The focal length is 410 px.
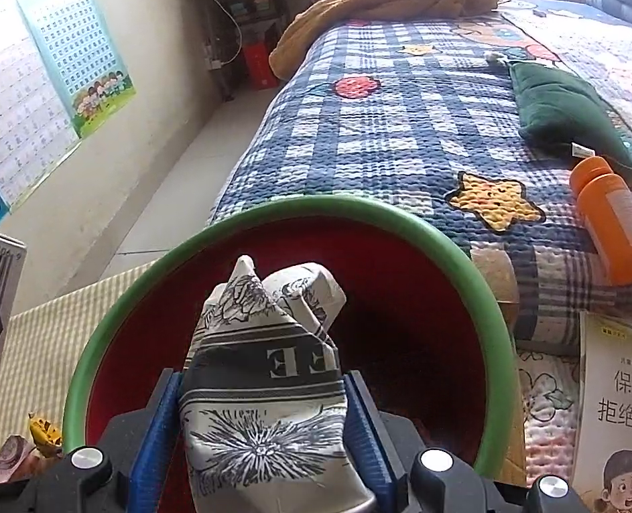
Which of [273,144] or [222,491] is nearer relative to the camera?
[222,491]

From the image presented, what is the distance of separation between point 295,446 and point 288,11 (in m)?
2.520

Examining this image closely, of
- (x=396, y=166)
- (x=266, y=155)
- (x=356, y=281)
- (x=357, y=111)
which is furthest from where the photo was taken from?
(x=357, y=111)

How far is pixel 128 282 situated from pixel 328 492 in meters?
0.425

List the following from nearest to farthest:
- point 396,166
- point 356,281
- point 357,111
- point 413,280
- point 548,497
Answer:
1. point 548,497
2. point 413,280
3. point 356,281
4. point 396,166
5. point 357,111

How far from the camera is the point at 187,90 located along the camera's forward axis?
1.836 meters

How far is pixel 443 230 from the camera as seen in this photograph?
34.6cm

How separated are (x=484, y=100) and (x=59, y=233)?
3.741ft

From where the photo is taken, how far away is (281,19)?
6.950 ft

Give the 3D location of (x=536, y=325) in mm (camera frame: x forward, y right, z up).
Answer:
(317, 192, -56)

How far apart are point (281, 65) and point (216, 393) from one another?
136.9cm

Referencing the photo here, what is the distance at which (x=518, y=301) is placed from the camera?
0.714ft

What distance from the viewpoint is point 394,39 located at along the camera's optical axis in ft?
2.955

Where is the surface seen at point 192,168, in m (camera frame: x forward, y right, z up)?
(1.647, -0.508, 0.374)

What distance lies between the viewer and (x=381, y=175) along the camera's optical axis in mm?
409

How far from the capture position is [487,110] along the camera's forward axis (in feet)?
1.774

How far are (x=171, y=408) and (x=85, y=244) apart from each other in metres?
1.277

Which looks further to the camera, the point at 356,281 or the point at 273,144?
the point at 273,144

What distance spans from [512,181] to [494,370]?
0.288 m

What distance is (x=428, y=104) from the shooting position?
56.1 cm

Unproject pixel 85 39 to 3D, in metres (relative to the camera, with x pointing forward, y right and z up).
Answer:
(1.125, -0.765, 0.778)

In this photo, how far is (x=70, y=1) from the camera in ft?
3.357
